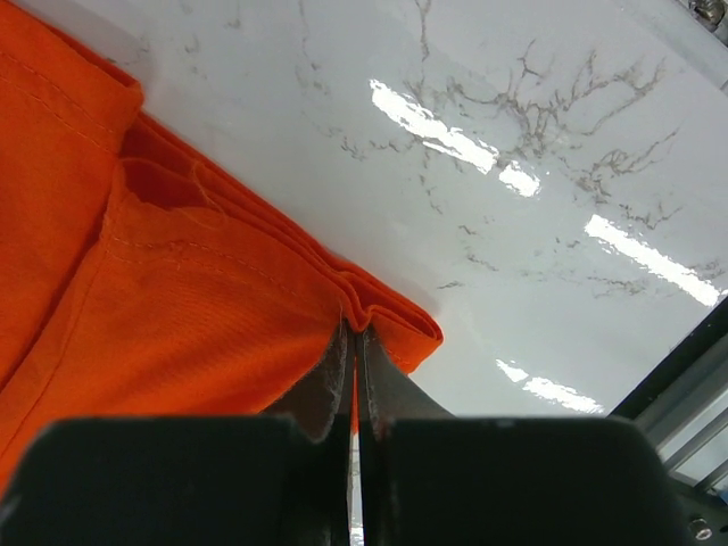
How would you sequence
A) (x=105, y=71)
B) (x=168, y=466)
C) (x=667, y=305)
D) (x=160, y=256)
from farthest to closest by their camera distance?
(x=667, y=305) → (x=160, y=256) → (x=105, y=71) → (x=168, y=466)

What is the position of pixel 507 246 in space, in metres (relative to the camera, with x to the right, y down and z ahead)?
(0.051, -0.010, 0.154)

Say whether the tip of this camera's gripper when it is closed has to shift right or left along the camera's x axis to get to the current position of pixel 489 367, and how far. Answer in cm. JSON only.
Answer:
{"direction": "right", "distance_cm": 5.3}

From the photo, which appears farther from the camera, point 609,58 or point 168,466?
point 609,58

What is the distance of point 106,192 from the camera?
131 millimetres

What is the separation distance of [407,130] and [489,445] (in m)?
0.115

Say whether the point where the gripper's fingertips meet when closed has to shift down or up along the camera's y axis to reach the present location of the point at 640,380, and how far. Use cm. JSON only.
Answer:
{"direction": "down", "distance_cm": 2.5}

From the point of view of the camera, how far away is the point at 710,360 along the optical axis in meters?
0.197

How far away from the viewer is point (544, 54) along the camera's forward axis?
0.127m

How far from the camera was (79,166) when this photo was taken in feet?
0.417

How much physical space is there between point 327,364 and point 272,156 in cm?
6.5

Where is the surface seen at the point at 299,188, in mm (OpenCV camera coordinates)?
(-19, -27, 138)

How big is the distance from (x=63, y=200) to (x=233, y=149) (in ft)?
0.174

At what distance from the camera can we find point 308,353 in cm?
15.2

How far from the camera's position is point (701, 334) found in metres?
0.187

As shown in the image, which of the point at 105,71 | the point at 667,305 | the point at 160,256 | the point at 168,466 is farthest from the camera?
the point at 667,305

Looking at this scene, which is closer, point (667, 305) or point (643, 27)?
point (643, 27)

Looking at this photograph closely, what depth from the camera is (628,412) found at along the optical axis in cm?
20.7

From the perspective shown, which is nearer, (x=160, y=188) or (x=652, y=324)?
(x=160, y=188)

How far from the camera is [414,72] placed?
0.414ft

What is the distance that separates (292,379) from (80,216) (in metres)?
0.084

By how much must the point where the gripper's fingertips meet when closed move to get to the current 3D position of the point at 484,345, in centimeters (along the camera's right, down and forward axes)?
(4.9, 0.7, 2.4)

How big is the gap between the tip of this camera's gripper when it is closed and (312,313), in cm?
1.7

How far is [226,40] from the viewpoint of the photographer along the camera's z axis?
0.388 feet

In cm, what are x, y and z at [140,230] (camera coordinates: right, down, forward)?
(-6.8, -1.3, 13.5)

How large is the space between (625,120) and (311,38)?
0.100m

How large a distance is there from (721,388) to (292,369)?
7.59 inches
